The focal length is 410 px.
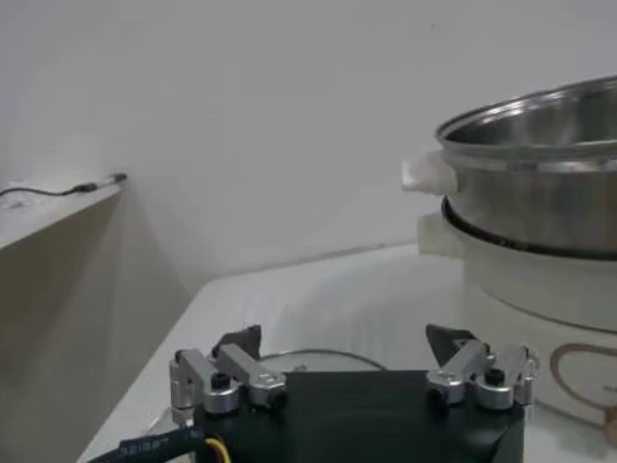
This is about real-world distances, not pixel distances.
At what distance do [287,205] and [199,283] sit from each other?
22.8 centimetres

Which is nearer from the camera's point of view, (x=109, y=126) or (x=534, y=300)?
(x=534, y=300)

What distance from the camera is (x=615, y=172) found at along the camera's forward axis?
0.221 metres

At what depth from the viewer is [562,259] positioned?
257 millimetres

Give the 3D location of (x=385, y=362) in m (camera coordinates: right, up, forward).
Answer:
(0.081, -0.138, 0.431)

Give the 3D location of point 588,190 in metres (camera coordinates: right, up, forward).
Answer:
(0.163, 0.024, 0.233)

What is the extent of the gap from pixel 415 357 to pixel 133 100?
1.896 feet

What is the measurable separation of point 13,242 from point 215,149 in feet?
1.012

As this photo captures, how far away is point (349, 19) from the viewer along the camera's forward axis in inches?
23.62

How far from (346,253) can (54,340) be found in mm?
626

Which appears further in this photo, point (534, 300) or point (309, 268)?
point (309, 268)

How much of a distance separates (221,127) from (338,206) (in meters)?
0.230

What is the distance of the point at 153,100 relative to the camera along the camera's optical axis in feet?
2.203

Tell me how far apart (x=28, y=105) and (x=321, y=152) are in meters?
0.493

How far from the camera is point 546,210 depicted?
257 mm

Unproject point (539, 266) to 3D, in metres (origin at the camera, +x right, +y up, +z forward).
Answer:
(0.158, -0.024, 0.275)

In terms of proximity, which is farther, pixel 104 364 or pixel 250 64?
pixel 104 364

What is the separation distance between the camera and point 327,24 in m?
0.606

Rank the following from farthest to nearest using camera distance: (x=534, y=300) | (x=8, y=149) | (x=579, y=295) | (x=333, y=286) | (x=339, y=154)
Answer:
1. (x=8, y=149)
2. (x=339, y=154)
3. (x=333, y=286)
4. (x=534, y=300)
5. (x=579, y=295)

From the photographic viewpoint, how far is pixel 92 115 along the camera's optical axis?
27.19 inches

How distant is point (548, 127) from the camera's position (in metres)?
0.440

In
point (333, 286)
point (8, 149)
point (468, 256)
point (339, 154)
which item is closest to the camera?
point (468, 256)

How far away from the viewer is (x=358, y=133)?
2.144ft
